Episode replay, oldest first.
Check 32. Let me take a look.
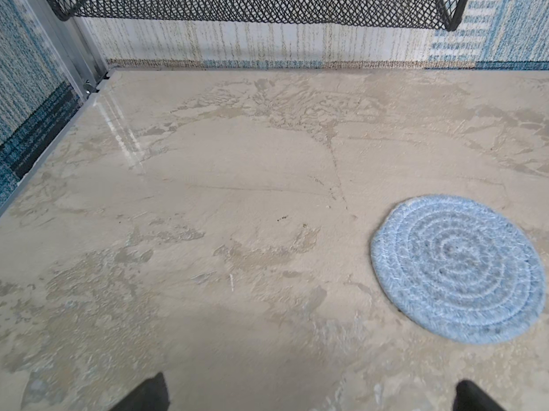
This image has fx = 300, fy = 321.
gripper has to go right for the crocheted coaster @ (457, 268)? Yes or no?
Yes
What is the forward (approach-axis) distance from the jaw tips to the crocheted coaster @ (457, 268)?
About 3.8 inches
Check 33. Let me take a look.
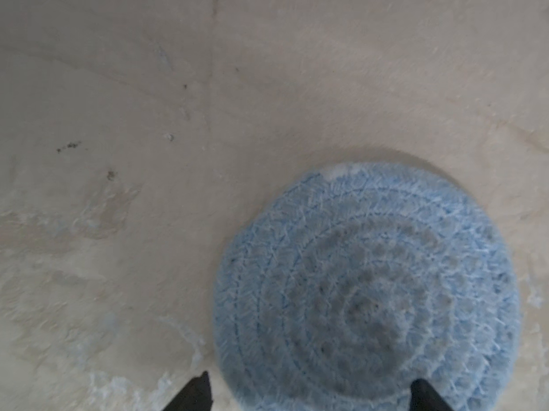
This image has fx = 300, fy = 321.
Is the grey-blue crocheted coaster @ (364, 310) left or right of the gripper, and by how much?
0.8 inches right
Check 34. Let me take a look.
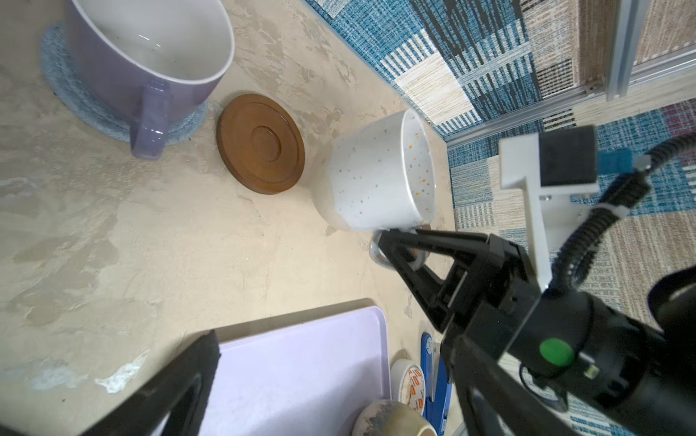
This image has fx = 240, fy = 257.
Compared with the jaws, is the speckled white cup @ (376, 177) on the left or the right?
Right
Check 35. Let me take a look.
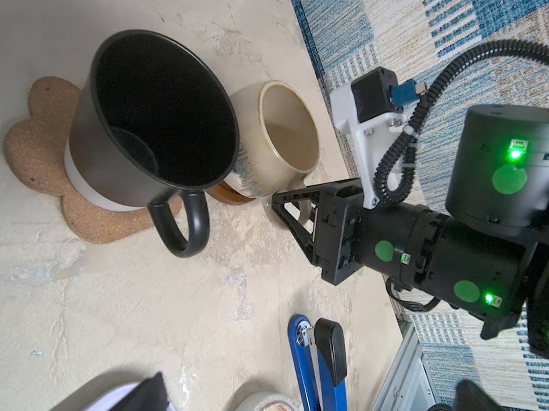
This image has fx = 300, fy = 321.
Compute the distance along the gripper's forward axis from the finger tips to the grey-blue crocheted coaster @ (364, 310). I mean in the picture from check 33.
About 0.8 inches
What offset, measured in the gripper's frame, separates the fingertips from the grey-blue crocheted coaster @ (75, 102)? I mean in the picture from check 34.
7.3 inches left / 2.9 inches up / 5.2 inches forward
